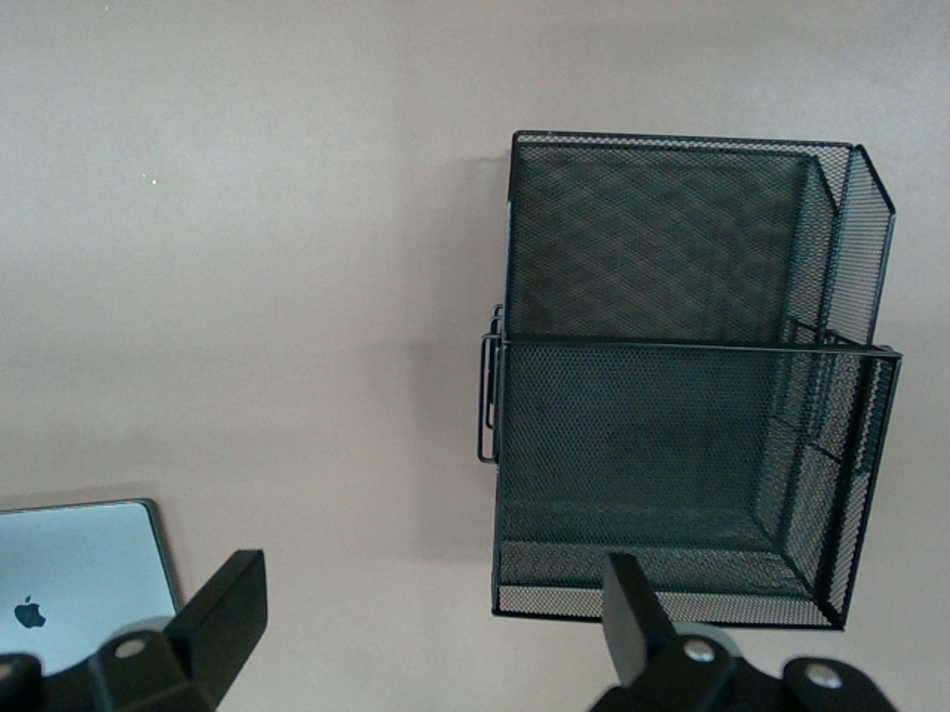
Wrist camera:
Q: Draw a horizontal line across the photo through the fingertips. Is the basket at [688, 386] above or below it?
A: above
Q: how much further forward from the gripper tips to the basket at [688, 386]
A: about 0.345m
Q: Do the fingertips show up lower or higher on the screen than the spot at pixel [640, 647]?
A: higher
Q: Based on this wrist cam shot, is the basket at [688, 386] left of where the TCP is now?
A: no
